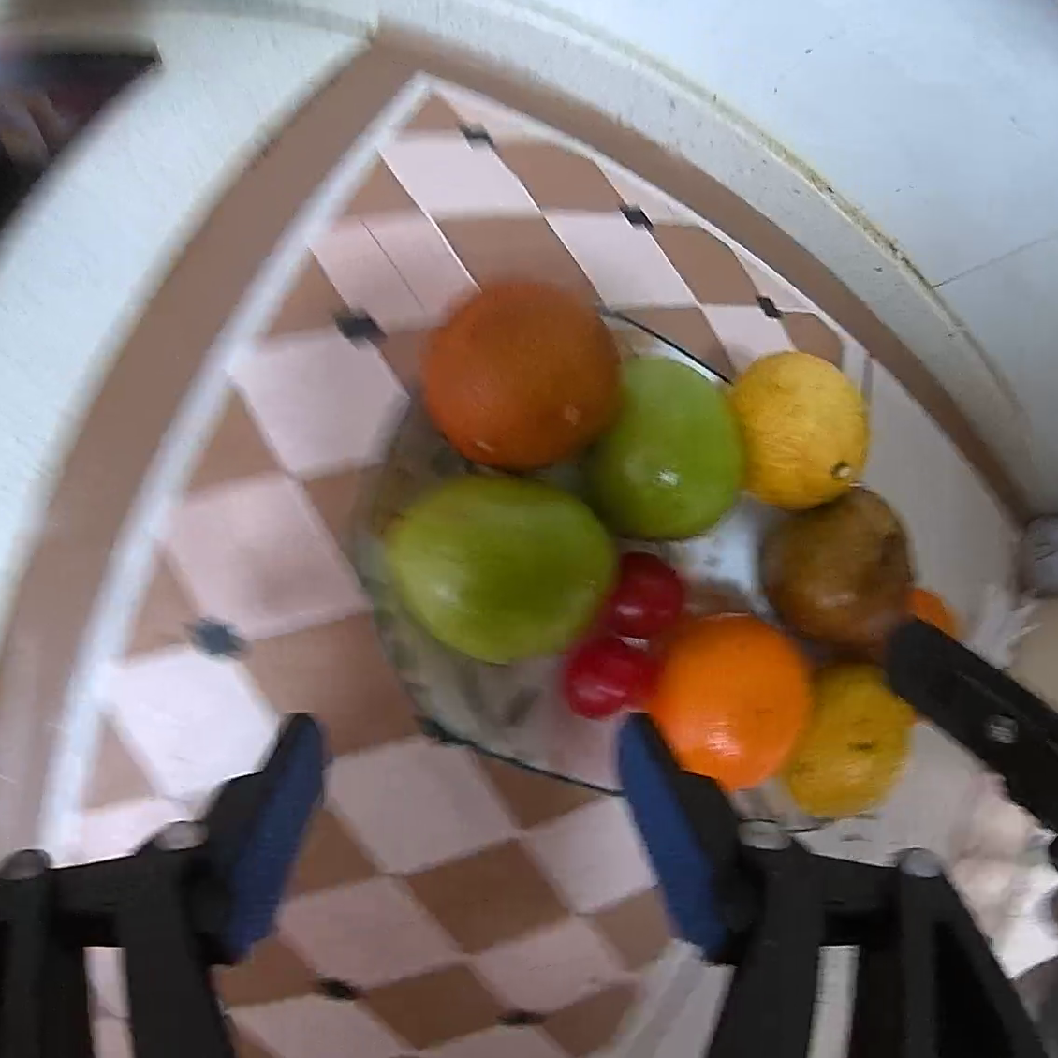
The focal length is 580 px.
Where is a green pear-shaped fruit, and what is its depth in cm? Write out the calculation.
Position in the image: (497, 567)
Edge pixels: (415, 502), (585, 626)
Size in the image = sqrt((585 - 415)**2 + (626 - 502)**2) = 210 px
Physical size ~ 5.6 cm
Distance = focal length * physical size / size in the image = 580 * 5.6 / 210 = 15.5 cm
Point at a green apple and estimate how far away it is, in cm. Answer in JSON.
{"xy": [666, 458], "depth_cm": 15.7}
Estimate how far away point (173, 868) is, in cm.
6.3
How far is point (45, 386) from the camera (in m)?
0.162
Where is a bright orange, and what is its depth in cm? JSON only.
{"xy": [728, 694], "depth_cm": 16.3}
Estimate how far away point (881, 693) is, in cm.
16.9
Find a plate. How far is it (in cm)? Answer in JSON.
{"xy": [513, 750], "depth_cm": 17.2}
